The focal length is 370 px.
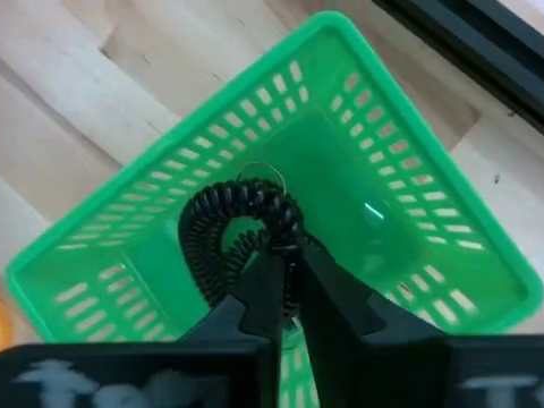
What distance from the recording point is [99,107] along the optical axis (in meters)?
0.19

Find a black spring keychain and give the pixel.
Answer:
[235,231]

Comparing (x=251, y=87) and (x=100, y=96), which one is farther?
(x=100, y=96)

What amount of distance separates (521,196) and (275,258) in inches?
5.40

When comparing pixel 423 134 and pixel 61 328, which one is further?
pixel 61 328

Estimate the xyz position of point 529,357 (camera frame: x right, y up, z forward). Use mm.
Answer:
(25, -15, 36)

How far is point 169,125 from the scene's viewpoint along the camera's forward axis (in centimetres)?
18.6

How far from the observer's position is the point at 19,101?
19.5cm

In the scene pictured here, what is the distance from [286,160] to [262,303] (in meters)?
0.12

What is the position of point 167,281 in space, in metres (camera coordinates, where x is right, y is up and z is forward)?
(-0.054, -0.040, 0.188)

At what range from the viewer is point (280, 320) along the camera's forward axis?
6.4cm

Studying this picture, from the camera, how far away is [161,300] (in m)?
0.19

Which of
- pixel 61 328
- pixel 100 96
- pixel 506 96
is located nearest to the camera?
pixel 61 328

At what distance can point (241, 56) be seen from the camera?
180 mm

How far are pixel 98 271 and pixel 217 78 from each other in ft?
0.35

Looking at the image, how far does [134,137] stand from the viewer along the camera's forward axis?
18.8cm

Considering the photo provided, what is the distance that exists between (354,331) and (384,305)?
0.01 metres

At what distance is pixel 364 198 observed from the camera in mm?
174
